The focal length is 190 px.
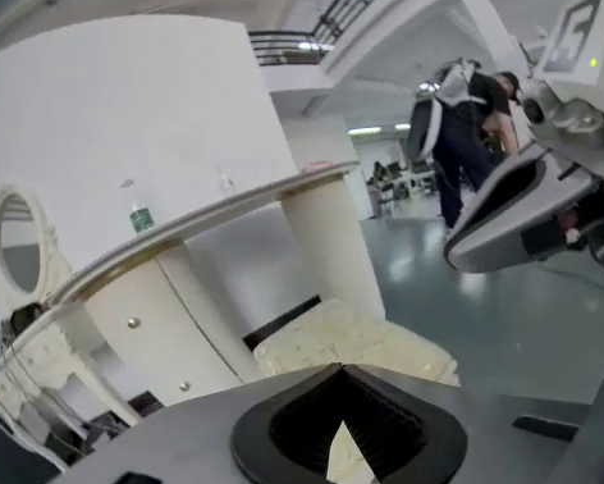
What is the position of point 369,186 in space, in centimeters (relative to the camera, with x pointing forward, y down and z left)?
(461.1, -142.6, -162.7)

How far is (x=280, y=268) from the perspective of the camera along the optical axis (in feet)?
3.718

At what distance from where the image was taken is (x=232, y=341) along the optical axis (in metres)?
0.620

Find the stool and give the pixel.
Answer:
(357, 338)

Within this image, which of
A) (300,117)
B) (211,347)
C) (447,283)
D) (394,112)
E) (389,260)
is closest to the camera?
(211,347)

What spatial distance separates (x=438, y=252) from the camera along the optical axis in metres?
1.253

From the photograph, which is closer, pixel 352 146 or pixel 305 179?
pixel 305 179

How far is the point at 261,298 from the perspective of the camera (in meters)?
1.101

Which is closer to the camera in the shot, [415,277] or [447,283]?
[447,283]

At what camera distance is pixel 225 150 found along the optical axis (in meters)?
0.987

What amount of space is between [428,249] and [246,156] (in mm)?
1464

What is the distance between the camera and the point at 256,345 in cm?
109.3

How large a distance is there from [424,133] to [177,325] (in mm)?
1521

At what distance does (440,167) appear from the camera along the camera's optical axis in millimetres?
1093

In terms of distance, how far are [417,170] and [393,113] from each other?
1.709m

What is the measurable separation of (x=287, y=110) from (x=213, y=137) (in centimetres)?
288.8

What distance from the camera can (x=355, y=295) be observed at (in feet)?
2.414

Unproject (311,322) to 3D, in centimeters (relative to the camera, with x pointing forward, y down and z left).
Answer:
(39.8, 17.3, -1.7)
